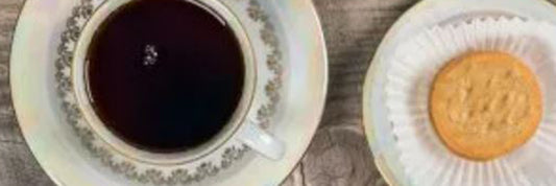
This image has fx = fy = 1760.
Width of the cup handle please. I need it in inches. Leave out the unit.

0.4

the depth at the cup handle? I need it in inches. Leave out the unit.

32.7

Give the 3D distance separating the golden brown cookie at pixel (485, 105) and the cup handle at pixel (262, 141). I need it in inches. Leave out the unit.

4.5

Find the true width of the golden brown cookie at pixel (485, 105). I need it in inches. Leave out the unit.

2.1

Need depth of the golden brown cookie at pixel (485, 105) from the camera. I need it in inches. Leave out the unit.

33.9

